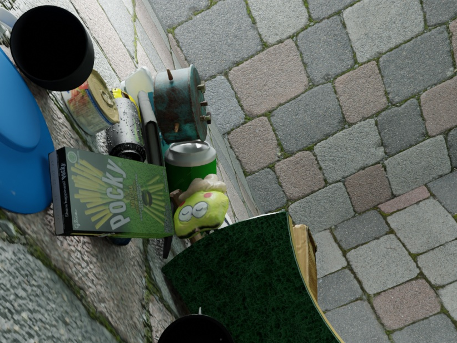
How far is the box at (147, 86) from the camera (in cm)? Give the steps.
Endpoints: (127, 76), (168, 148)
Real size ≈ 16.4 cm
Size in the image = sqrt((168 - 127)^2 + (148 - 76)^2) = 83 px
Focal length ≈ 510 px
Distance from the camera = focal length * real size / size in the image = 510 * 16.4 / 83 = 100.8 cm
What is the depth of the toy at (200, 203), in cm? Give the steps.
Endpoints: (194, 178), (194, 242)
Real size ≈ 9.4 cm
Size in the image = 242 - 178 = 64 px
Distance from the camera = focal length * real size / size in the image = 510 * 9.4 / 64 = 74.9 cm
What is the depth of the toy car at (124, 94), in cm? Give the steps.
Endpoints: (111, 89), (140, 117)
Real size ≈ 7.2 cm
Size in the image = sqrt((140 - 111)^2 + (117 - 89)^2) = 40 px
Distance from the camera = focal length * real size / size in the image = 510 * 7.2 / 40 = 91.8 cm
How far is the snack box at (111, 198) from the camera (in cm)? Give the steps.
Endpoints: (51, 194), (169, 194)
Real size ≈ 12.3 cm
Size in the image = 169 - 51 = 118 px
Distance from the camera = focal length * real size / size in the image = 510 * 12.3 / 118 = 53.2 cm
